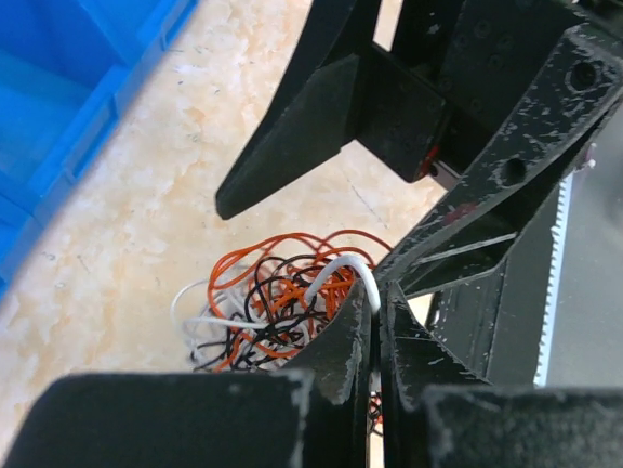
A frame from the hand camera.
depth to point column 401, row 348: 0.089 meters
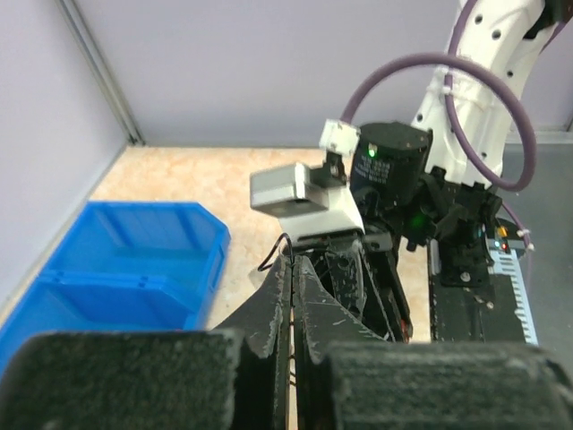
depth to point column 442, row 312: 0.552 meters
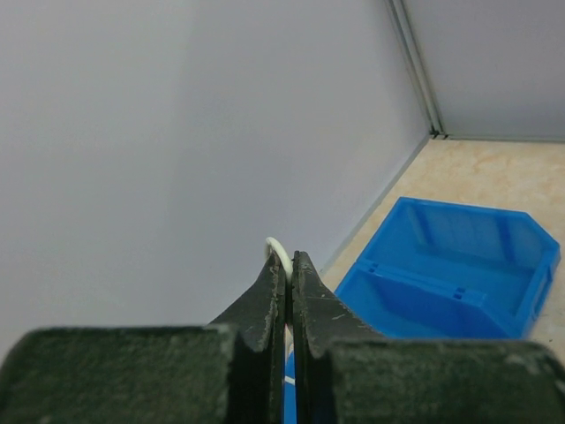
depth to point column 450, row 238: 0.640 meters
